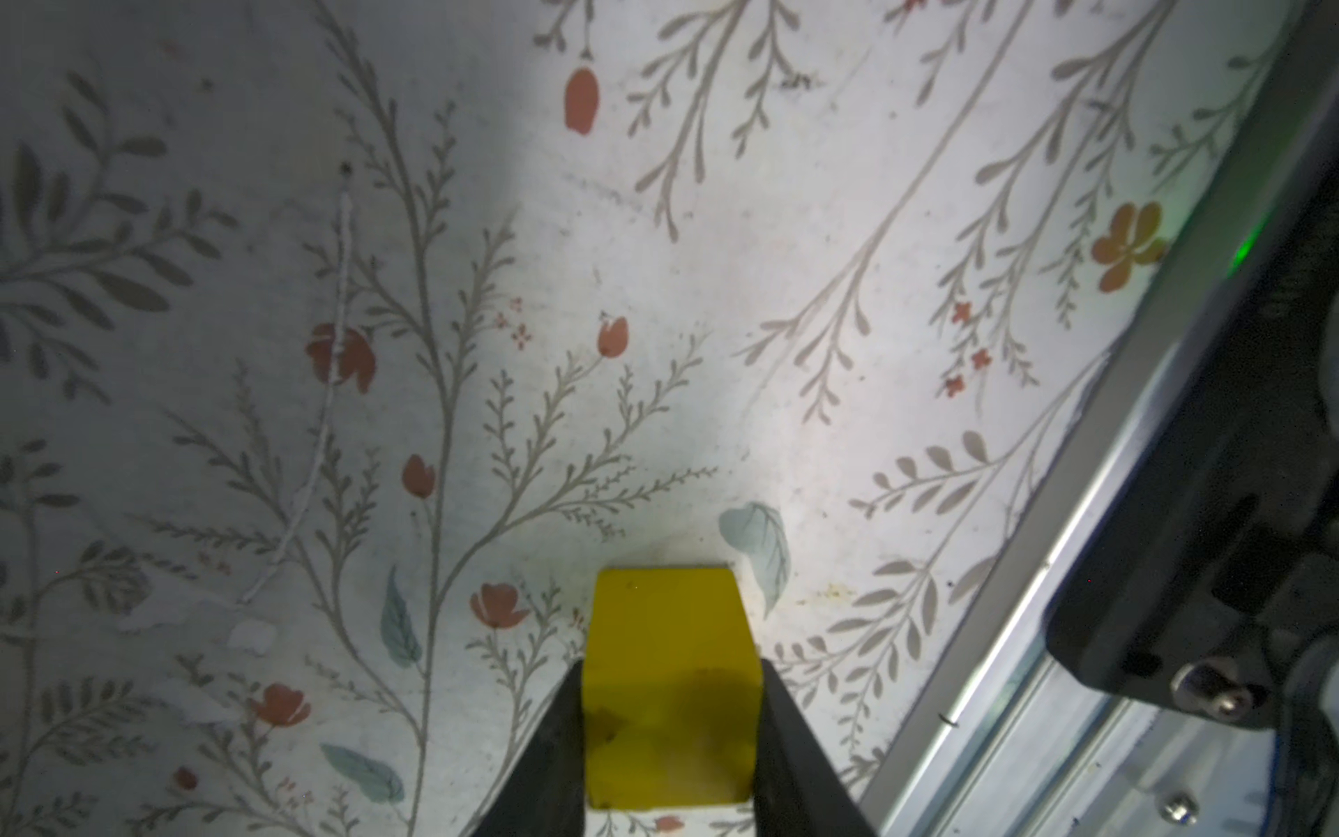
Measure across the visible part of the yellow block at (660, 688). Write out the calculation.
Actual size ~ 3.0 cm
Edge pixels: (581, 688), (761, 688)
Size in the image = 761 - 581 = 180 px
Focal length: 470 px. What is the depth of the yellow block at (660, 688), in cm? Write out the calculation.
Distance from the camera = focal length * actual size / size in the image = 470 * 3.0 / 180 = 7.8 cm
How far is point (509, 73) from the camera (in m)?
0.076
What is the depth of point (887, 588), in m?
0.111
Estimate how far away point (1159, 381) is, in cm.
10.0
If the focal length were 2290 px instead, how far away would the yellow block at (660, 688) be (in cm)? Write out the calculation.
Distance from the camera = focal length * actual size / size in the image = 2290 * 3.0 / 180 = 38.2 cm
